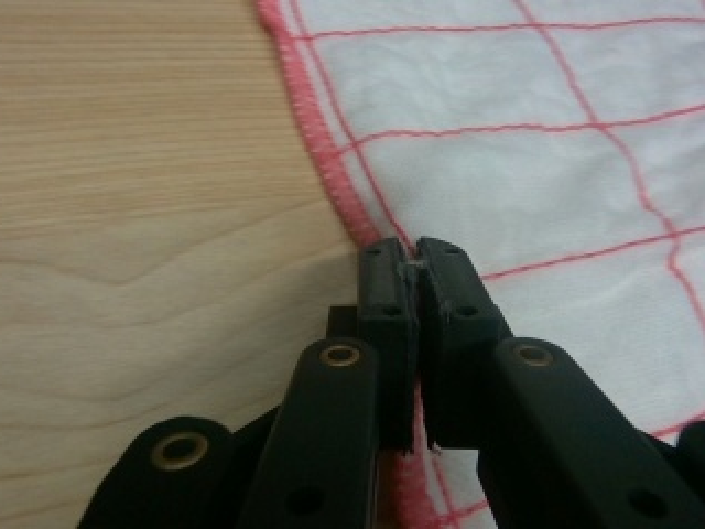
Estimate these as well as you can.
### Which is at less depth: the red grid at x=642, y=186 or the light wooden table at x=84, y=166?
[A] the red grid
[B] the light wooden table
B

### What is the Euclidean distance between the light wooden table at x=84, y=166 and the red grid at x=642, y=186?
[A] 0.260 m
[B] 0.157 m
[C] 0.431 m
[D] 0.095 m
B

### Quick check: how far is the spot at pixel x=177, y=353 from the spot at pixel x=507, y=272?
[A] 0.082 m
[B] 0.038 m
A

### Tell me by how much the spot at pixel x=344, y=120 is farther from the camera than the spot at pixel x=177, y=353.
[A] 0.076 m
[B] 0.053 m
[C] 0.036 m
C

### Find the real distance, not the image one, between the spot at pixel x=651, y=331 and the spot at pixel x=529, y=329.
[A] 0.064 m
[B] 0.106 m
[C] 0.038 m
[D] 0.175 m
C

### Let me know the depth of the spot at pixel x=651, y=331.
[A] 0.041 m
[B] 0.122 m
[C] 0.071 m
B

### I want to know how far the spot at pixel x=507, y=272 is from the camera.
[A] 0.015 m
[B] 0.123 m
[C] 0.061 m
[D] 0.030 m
B

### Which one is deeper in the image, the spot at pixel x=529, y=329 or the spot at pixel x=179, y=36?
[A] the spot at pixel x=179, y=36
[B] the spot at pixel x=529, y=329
A

